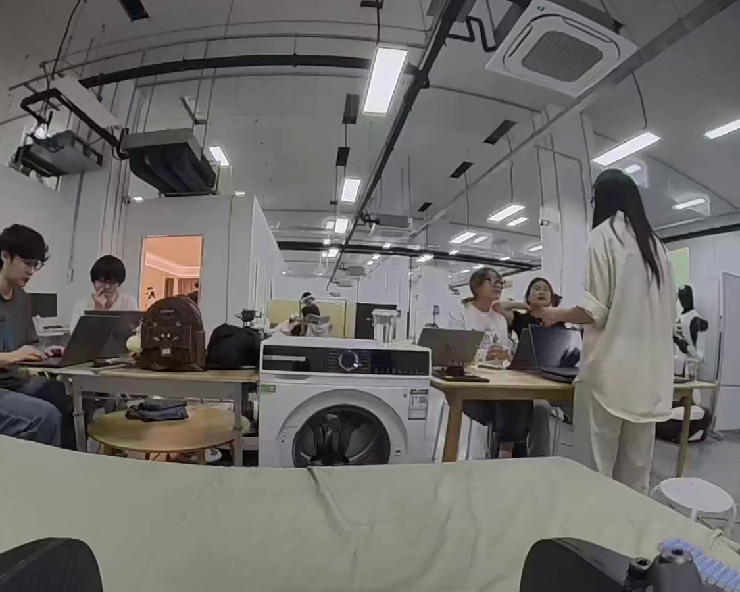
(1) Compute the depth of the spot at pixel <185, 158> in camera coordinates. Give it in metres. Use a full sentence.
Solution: From the lens, the spot at pixel <185, 158> is about 4.74m away.
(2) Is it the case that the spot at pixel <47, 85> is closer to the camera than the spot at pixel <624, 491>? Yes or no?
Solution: No.
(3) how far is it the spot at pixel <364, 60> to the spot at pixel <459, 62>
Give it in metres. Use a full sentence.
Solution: A straight line from the spot at pixel <364, 60> to the spot at pixel <459, 62> would be 2.53m long.
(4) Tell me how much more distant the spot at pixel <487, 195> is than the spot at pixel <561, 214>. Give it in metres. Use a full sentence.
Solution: The depth of the spot at pixel <487, 195> exceeds that of the spot at pixel <561, 214> by 1.98m.
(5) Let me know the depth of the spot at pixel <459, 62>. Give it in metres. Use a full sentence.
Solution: The depth of the spot at pixel <459, 62> is 5.19m.
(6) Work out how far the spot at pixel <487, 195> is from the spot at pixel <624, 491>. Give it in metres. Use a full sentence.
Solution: Going straight from the spot at pixel <487, 195> to the spot at pixel <624, 491> covers 8.16m.
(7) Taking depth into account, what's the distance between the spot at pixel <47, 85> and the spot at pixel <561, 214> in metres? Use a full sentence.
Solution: The spot at pixel <47, 85> and the spot at pixel <561, 214> sit about 8.05m from each other.
